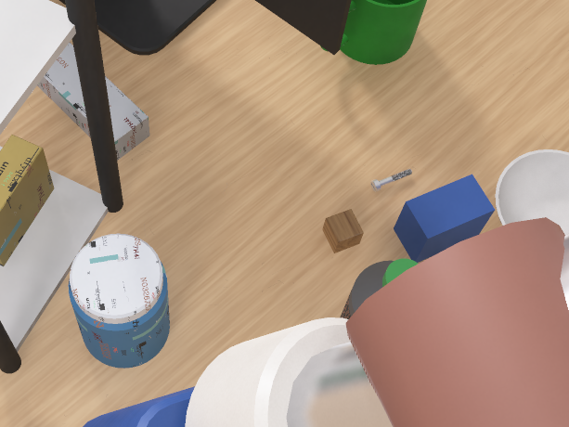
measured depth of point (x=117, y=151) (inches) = 33.1
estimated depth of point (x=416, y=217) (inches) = 31.2
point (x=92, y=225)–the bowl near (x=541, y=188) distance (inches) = 16.5
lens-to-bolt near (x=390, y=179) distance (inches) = 33.9
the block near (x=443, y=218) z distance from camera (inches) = 31.3
